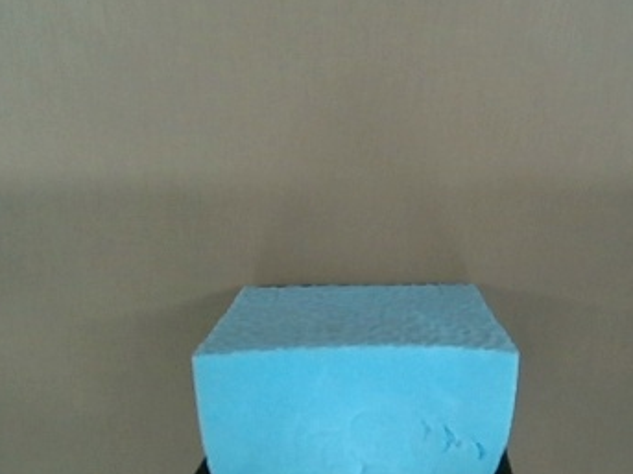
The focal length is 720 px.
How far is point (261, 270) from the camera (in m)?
0.181
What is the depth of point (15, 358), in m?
0.187
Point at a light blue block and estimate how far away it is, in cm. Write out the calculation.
Position in the image: (357, 404)
Opposite edges: (212, 472), (494, 469)
Size in pixels = √((494 − 212)² + (472 − 469)²) = 282 px
Real size ≈ 5.1 cm
Depth = focal length × real size ÷ size in pixels = 720 × 5.1 ÷ 282 = 13.0 cm
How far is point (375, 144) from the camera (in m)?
0.175
